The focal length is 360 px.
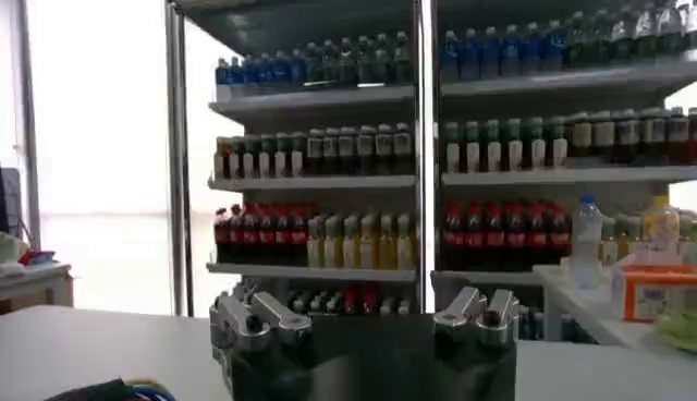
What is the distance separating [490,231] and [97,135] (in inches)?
102.69

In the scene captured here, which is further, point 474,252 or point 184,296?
point 184,296

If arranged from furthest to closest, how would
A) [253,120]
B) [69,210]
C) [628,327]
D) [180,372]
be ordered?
[69,210], [253,120], [628,327], [180,372]

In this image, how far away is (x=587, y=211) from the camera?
0.863 m

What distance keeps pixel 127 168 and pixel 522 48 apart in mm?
2439

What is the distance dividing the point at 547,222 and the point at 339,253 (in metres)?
0.766

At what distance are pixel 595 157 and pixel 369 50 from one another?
3.051 ft

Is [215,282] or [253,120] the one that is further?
[215,282]

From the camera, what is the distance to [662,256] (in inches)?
28.14

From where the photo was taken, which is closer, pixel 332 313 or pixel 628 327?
pixel 628 327

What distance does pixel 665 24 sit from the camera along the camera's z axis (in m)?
1.207

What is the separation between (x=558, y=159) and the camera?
49.66 inches

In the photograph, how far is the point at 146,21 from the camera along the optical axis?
2.326m

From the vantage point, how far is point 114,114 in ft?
7.950

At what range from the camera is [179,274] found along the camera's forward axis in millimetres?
2324

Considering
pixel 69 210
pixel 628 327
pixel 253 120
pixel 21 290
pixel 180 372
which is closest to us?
pixel 180 372

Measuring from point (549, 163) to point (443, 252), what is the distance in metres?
0.494

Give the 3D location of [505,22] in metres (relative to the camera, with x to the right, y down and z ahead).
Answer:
(0.620, -0.748, 1.447)

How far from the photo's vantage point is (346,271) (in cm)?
138.8

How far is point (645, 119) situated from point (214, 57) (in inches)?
87.37

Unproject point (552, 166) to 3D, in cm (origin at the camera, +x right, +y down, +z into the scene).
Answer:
(71.1, -14.7, 127.4)

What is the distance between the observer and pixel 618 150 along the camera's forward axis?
123.3cm

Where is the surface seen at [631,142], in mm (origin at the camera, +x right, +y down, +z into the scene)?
(940, -221, 1204)
